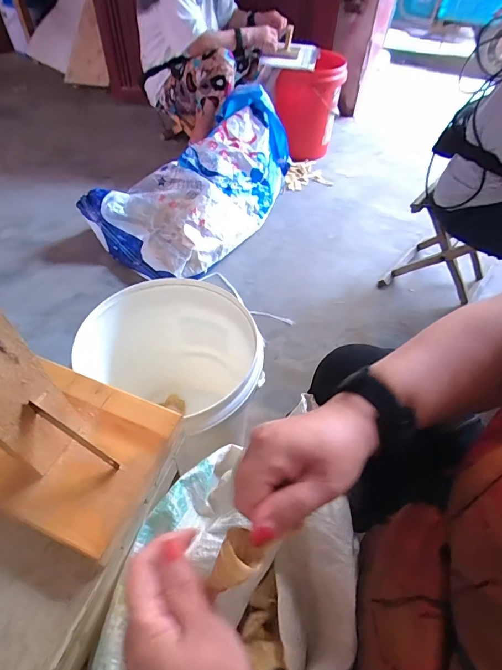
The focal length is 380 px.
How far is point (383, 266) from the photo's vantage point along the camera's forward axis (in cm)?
130.3

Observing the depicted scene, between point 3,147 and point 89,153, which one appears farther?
point 3,147

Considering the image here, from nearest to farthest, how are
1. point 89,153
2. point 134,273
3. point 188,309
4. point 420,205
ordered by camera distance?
point 188,309, point 420,205, point 134,273, point 89,153

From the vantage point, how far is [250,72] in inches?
68.07

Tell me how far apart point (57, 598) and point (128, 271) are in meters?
1.017

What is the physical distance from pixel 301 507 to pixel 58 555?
0.229m

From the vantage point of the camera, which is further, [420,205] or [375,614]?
[420,205]

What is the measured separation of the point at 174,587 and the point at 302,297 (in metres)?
1.007

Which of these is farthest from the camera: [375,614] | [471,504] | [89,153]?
[89,153]

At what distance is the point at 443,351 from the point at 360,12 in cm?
228.7

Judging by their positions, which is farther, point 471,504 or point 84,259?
point 84,259

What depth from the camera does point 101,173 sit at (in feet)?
5.274

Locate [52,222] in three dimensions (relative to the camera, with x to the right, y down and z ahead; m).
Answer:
(-0.688, -0.388, 1.316)

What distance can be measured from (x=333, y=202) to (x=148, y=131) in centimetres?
87.4

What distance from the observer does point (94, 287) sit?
3.783ft

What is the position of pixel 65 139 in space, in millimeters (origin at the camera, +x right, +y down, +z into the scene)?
(-768, -807, 1571)

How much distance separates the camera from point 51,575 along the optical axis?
12.42 inches

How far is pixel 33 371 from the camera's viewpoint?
0.292 metres

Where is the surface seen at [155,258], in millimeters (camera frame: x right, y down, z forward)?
(-293, -234, 1160)

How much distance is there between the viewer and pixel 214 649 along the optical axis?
0.211 m

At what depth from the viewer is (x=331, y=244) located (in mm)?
1386

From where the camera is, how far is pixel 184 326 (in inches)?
30.46

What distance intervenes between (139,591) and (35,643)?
0.454 ft
